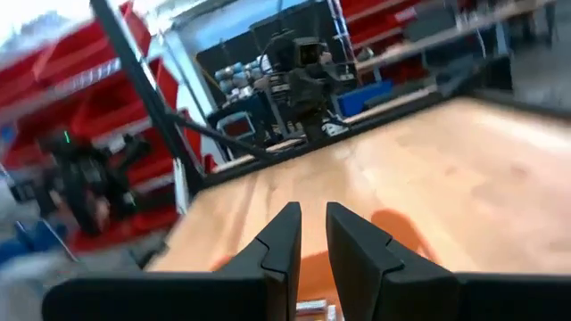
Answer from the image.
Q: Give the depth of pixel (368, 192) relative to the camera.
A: 0.5 meters
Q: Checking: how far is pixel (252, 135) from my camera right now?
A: 2.8 meters
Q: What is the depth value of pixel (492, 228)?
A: 0.3 meters
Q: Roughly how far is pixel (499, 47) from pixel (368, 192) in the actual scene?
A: 3.3 meters
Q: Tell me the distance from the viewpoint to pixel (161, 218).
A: 1.9 meters
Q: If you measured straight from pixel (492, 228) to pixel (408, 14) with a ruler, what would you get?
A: 3.8 meters
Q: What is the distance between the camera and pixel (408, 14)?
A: 3.4 meters
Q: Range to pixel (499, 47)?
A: 2.8 meters
